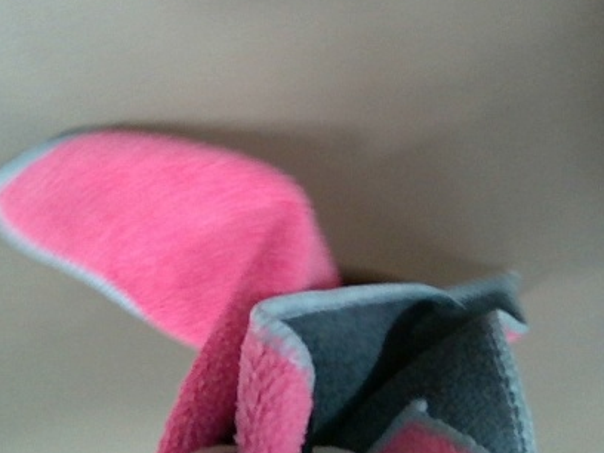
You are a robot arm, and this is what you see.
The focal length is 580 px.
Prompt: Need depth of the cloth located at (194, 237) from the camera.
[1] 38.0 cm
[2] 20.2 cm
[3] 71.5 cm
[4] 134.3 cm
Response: [2] 20.2 cm

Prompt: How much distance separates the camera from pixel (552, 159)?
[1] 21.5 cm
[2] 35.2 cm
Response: [1] 21.5 cm

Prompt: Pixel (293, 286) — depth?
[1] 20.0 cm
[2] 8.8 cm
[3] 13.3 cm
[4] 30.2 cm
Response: [1] 20.0 cm

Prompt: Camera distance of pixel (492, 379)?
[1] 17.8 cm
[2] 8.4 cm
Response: [1] 17.8 cm

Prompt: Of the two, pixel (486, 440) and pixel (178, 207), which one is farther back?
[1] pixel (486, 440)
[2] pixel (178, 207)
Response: [2] pixel (178, 207)

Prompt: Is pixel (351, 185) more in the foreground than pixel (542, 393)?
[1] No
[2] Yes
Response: [2] Yes

